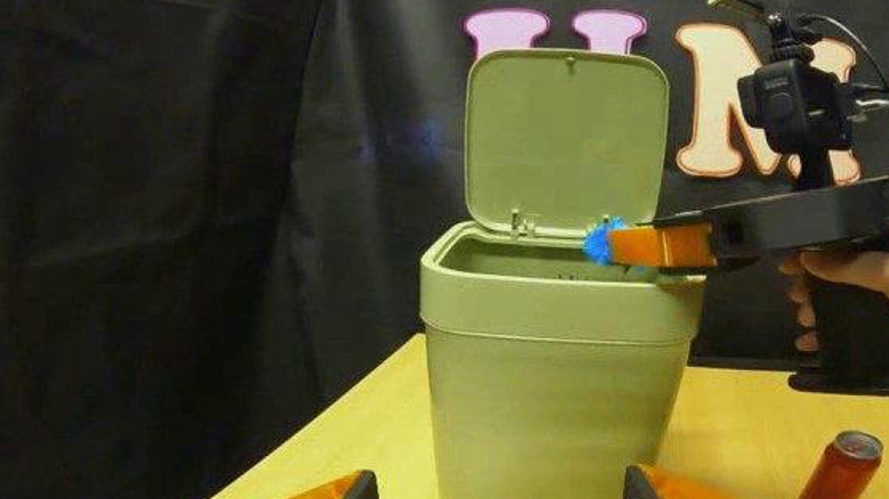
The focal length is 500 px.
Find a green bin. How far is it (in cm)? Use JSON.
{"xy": [556, 329], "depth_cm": 31.0}
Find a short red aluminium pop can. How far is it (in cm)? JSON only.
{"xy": [854, 453], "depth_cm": 32.1}
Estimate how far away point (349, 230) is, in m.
0.933
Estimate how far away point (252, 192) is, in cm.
79.0
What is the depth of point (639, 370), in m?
0.320
